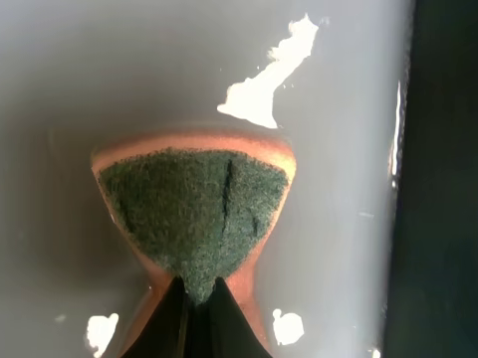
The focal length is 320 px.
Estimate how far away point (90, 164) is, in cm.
9.6
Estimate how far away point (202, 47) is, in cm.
9.3
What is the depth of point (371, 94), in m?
0.10
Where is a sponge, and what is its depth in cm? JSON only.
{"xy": [194, 184], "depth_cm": 8.8}
